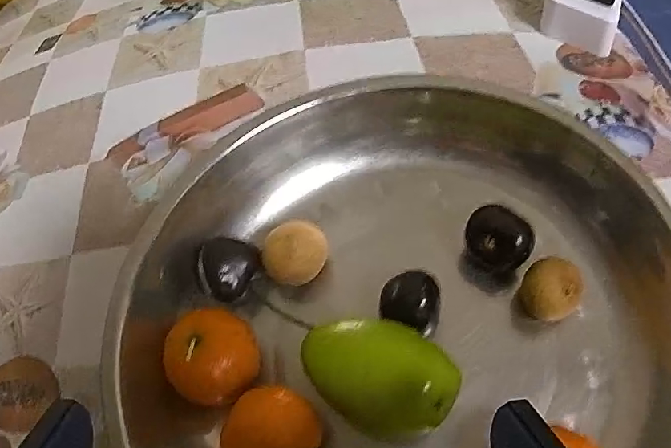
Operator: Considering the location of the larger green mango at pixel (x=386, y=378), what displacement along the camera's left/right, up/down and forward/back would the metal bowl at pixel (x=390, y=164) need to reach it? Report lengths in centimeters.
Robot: Left 1.7cm, down 8.3cm and back 7.1cm
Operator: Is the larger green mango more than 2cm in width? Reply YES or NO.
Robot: YES
